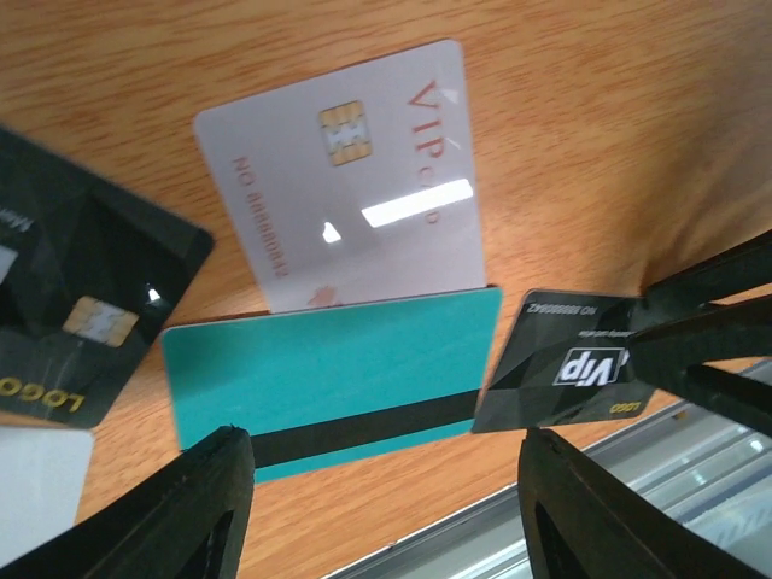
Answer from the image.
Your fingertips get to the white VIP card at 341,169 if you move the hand one centimetre to the left, five centimetres up and three centimetres forward.
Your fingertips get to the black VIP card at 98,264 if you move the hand five centimetres to the left, four centimetres up and one centimetre forward.
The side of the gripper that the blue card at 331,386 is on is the left.
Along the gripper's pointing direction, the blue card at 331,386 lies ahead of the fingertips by three centimetres.
